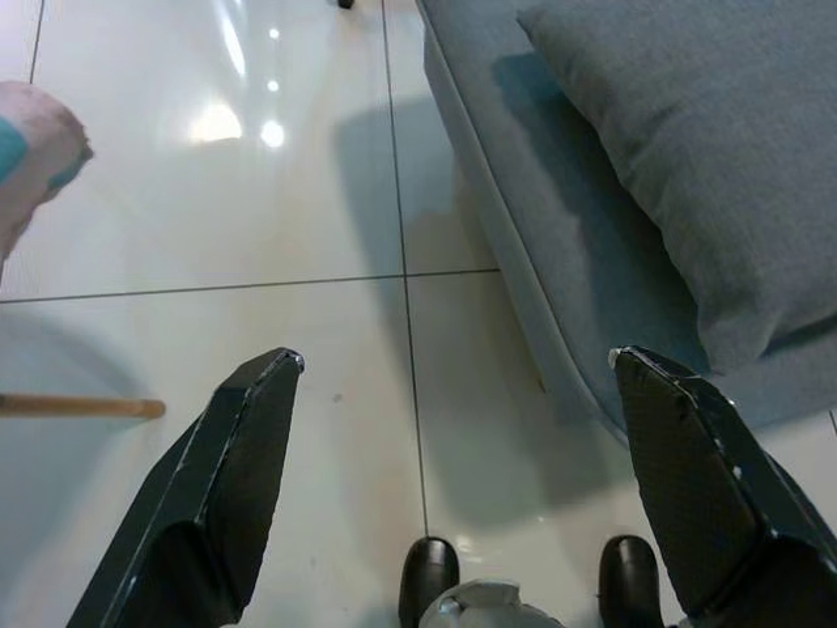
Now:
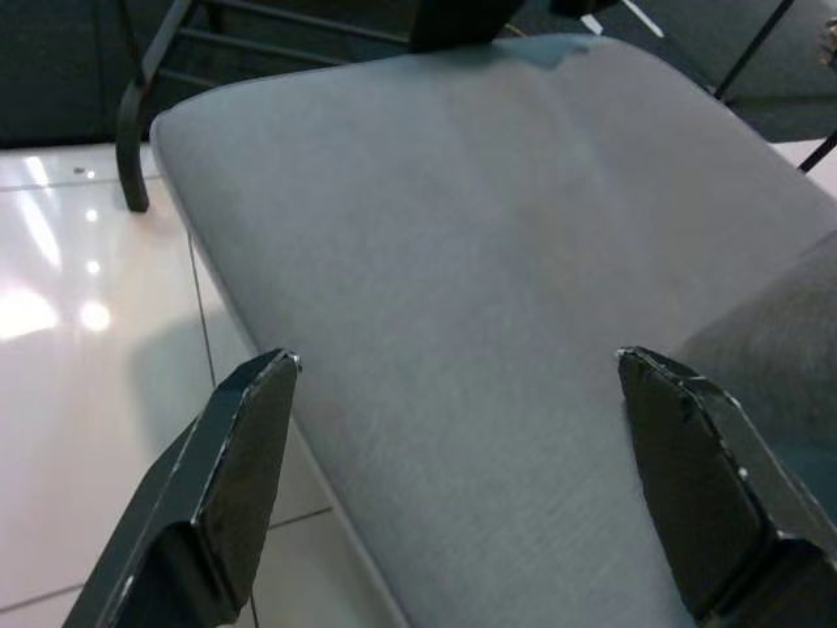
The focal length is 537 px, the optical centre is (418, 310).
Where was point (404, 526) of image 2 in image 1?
[556, 225]
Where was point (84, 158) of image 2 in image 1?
out of view
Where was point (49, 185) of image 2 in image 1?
out of view
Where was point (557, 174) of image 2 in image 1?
out of view
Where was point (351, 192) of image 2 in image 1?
out of view
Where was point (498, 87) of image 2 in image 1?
out of view
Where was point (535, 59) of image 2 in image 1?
out of view
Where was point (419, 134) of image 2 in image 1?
out of view
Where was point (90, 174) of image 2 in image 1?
out of view
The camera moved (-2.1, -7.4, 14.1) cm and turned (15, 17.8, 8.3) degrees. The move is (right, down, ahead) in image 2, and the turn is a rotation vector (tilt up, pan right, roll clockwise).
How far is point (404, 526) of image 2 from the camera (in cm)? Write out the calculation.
In image 1: (556, 225)
Lens distortion: small
Without the rotation = (556, 225) rotated by (-15, -17.8, -8.3) degrees = (382, 361)
Shift in y = 361 − 526 = -165 px
Pixels from centre = 361 − 310 = 51 px
Depth = (focal length × move down − pixels from centre × move ahead) / shift = (537 × (-7.4) − 51 × 14.1) / (-165) = (-3973.8 − 719.1) / (-165) = -4692.9 / (-165) = 28.4 cm
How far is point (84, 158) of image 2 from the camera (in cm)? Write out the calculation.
In image 1: out of view, so can't triangulate
Depth by eye ≈ 85.6 cm
